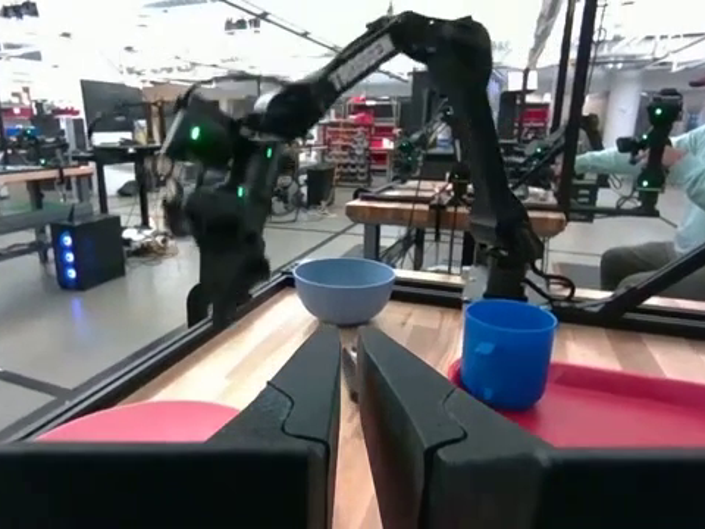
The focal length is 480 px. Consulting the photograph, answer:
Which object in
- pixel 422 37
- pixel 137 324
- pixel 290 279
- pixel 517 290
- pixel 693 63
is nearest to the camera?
pixel 422 37

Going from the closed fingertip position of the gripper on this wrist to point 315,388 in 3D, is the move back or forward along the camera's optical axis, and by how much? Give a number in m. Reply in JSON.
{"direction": "back", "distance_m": 0.036}

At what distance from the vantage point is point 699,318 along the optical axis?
727mm

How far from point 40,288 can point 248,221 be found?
3675 mm

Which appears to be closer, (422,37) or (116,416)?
(116,416)

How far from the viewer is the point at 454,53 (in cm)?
60.2

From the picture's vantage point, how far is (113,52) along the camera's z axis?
16.137 ft

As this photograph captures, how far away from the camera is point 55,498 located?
32mm

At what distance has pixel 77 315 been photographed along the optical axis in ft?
9.597

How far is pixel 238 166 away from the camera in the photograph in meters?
0.523

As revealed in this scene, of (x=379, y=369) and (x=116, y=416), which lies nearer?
(x=379, y=369)

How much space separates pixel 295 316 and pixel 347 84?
0.346 m

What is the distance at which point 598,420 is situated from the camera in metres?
0.472

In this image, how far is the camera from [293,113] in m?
0.521

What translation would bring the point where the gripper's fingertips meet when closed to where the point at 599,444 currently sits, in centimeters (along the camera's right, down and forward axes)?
(21.9, 14.0, 32.9)

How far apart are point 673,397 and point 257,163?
0.502 m

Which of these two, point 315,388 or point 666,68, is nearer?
point 315,388

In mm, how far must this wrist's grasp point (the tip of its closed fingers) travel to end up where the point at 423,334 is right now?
590

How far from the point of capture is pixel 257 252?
0.525m

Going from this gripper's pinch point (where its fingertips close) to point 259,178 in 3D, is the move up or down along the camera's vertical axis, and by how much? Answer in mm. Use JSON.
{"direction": "up", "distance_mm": 115}

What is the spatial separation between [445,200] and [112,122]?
9.218 feet

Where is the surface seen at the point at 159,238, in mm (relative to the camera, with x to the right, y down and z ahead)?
(-1781, -237, 4238)

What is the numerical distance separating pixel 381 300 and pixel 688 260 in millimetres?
415

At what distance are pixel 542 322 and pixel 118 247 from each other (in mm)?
3666

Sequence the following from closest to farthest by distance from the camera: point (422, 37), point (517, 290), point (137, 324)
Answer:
point (422, 37)
point (517, 290)
point (137, 324)

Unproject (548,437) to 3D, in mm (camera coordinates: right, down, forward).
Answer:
(176, 156, 443)

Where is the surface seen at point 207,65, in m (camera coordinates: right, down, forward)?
(-1.619, -2.221, 5.183)
